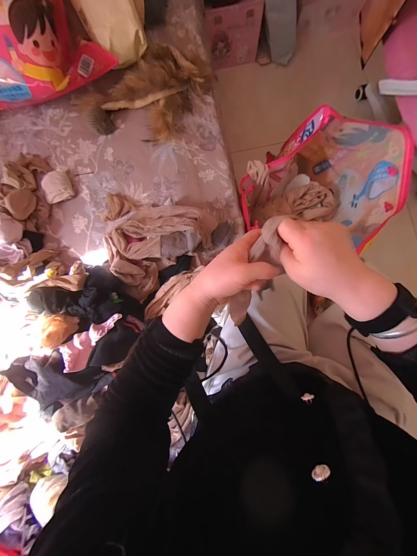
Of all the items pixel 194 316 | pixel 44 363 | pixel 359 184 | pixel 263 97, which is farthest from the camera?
pixel 263 97

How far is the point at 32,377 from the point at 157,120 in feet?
2.06

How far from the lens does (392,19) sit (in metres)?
0.55

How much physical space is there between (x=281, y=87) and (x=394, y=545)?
142.4 cm

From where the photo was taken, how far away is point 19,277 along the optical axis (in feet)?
1.62

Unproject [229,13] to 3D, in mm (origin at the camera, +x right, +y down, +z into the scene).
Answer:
(77, -991, 889)

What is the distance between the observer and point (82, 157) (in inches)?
24.42

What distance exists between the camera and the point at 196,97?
63.6cm

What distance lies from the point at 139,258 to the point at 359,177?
0.73 meters

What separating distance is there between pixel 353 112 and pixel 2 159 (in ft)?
4.39

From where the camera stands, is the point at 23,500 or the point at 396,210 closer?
the point at 23,500

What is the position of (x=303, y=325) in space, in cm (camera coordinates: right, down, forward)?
(20.2, 10.1, 50.3)

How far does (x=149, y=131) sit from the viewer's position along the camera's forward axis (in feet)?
1.98

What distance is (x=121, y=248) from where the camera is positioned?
0.53 meters

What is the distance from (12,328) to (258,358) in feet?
1.99

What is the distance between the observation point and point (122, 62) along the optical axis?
1.924 ft

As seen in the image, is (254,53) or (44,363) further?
(254,53)

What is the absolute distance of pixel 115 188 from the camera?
1.996 feet

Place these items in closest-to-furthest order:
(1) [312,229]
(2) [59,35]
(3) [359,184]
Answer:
(1) [312,229]
(2) [59,35]
(3) [359,184]

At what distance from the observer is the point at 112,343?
462mm

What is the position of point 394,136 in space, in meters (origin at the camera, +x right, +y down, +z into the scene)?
(0.499, -0.379, 0.636)

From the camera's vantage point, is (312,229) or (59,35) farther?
(59,35)

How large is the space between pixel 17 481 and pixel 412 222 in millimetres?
1476
